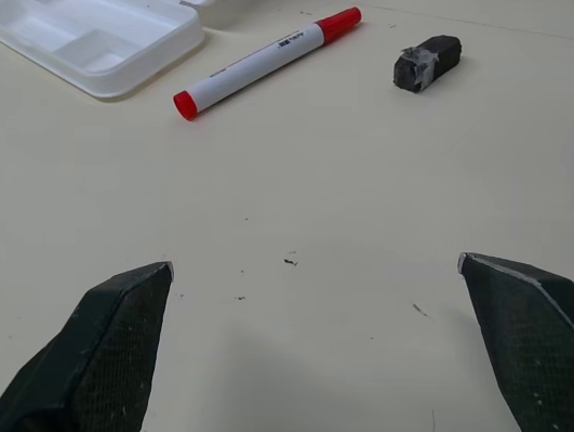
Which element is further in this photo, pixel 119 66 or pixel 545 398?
pixel 119 66

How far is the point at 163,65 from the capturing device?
0.262m

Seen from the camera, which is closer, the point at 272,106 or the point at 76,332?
the point at 76,332

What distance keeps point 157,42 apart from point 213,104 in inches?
2.40

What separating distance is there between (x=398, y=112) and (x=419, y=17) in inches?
3.76

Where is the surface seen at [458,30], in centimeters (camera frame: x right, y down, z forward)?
(10.1, -10.9, 25.5)

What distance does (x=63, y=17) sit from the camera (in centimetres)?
32.2

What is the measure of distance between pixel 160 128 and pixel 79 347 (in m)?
0.182

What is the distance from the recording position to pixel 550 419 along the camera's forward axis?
70 mm

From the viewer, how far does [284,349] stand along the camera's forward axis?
0.423ft

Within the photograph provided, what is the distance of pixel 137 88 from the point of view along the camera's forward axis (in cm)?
25.4

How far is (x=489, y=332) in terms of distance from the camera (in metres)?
0.092

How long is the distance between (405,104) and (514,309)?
0.509 feet

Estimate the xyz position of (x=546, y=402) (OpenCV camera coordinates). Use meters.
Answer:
(0.043, 0.031, 0.071)

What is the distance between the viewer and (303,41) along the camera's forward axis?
25.0cm

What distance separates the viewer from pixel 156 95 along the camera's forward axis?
247 mm

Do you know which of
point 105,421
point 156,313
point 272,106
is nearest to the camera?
point 105,421

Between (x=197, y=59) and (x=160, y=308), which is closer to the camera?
(x=160, y=308)

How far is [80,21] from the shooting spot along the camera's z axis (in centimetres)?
31.5

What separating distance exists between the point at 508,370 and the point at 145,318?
0.072 meters

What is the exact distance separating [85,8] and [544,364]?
1.232 ft

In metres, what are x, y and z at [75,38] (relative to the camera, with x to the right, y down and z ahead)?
(-0.140, -0.117, 0.278)

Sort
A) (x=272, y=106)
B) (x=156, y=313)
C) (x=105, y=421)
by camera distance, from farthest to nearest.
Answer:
(x=272, y=106), (x=156, y=313), (x=105, y=421)
